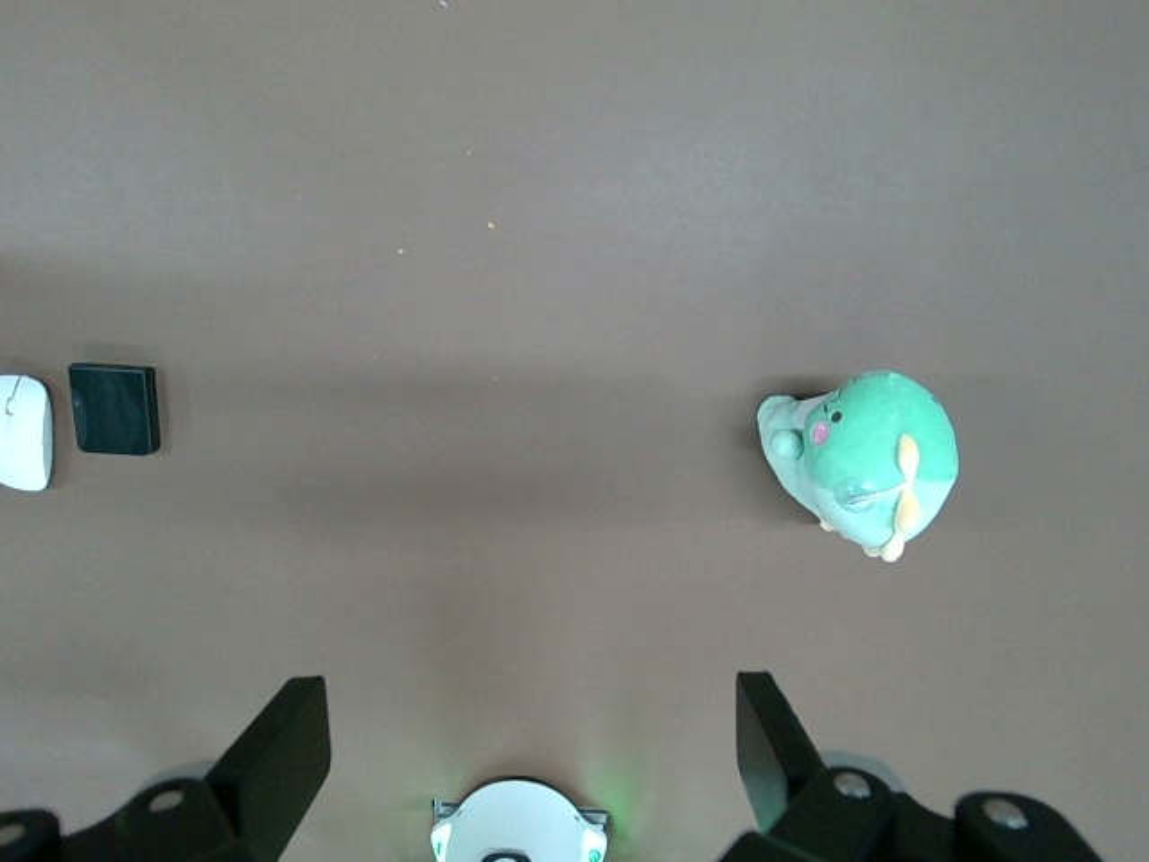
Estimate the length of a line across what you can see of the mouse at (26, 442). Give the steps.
Actual size ≈ 11.2 cm
Edges: (26, 376), (26, 491)
Size in the image = 491 - 376 = 115 px
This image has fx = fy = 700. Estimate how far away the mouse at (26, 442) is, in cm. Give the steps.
Depth = focal length · actual size / size in the image = 700 · 11.2 / 115 = 68.2 cm
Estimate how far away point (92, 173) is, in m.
0.61
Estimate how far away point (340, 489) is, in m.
0.67
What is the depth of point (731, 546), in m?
0.67
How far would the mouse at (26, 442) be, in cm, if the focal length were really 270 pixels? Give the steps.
Depth = focal length · actual size / size in the image = 270 · 11.2 / 115 = 26.3 cm
